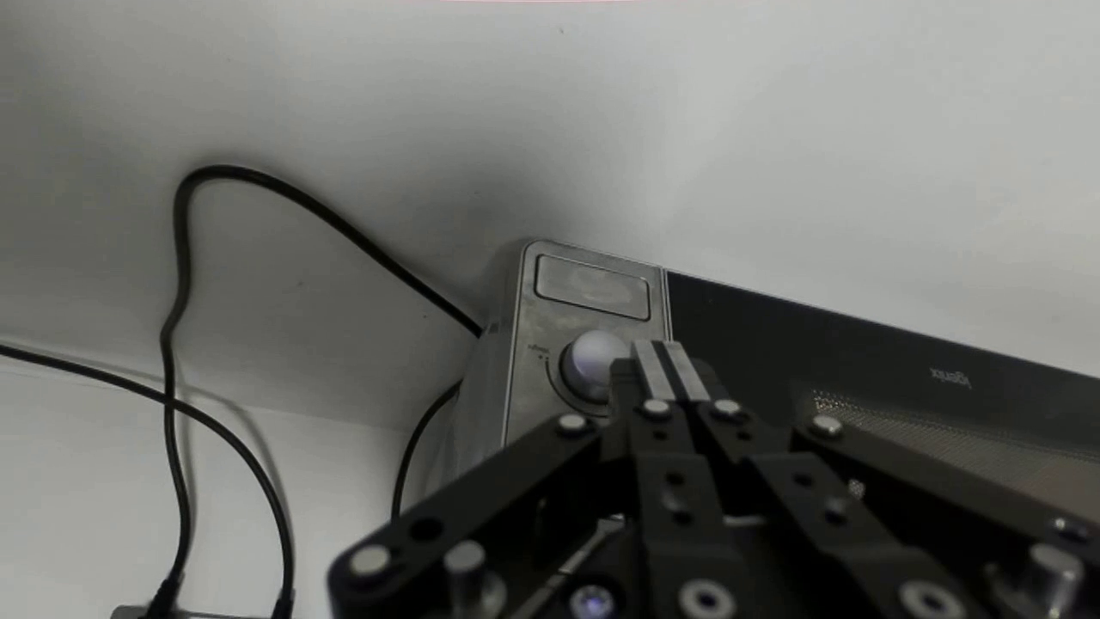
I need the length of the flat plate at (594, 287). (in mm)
60 mm
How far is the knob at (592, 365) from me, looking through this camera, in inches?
9.9 in
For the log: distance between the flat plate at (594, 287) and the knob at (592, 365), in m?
0.054 m
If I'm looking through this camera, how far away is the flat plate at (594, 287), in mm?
291 mm
